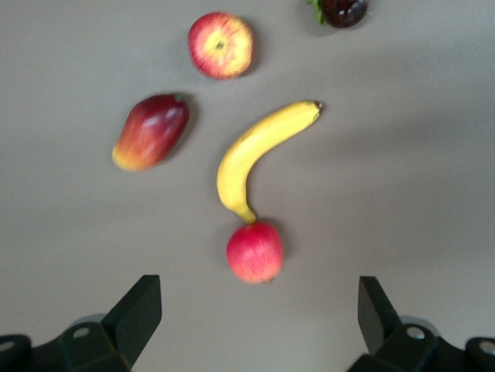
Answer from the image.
Which way — left or right — should the gripper slide to line up with the banana?
A: right B: left
Answer:
B
gripper too close to the elongated dark red-orange fruit located at (150,131). which way should it move sideways, left or right?
A: left B: right
Answer:
B
What displacement of the banana located at (256,151), in camera-frame left/right, up/down and forward/back, would make it coincide with the apple located at (220,45)?
A: left by 4 cm, then up by 11 cm, then back by 6 cm B: right by 4 cm, then up by 11 cm, then back by 6 cm C: left by 4 cm, then down by 11 cm, then back by 6 cm D: right by 4 cm, then down by 11 cm, then back by 6 cm
Answer:
A
Does a forward translation of 20 cm carry the gripper's fingertips past the point level with the elongated dark red-orange fruit located at (150,131)?
A: No B: Yes
Answer:
A
Toward the apple in the image: is the elongated dark red-orange fruit located at (150,131) moved up or down?
A: up B: down
Answer:
A
